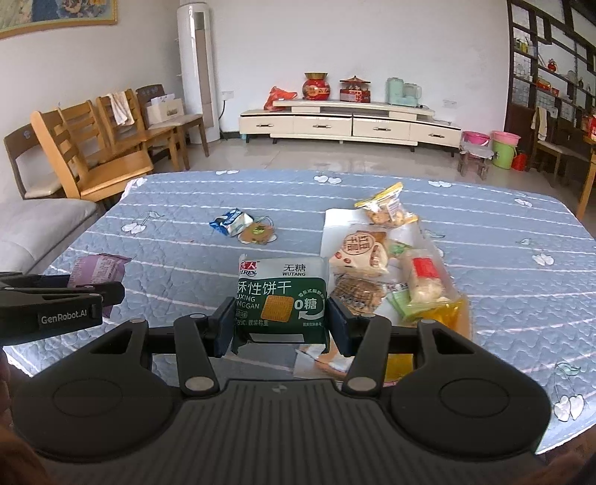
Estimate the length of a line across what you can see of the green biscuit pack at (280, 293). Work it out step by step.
Real size ≈ 4.0 cm
Endpoints: (280, 343), (281, 258)
Size in pixels = sqrt((281 - 280)^2 + (343 - 258)^2) = 85 px
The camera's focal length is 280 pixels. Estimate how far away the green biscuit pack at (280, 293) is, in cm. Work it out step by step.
Depth = focal length * real size / size in pixels = 280 * 4.0 / 85 = 13.2 cm
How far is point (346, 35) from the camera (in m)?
2.097
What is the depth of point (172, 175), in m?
0.730
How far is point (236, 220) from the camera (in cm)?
47.4
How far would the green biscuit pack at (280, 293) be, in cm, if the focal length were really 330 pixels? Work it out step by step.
Depth = focal length * real size / size in pixels = 330 * 4.0 / 85 = 15.5 cm
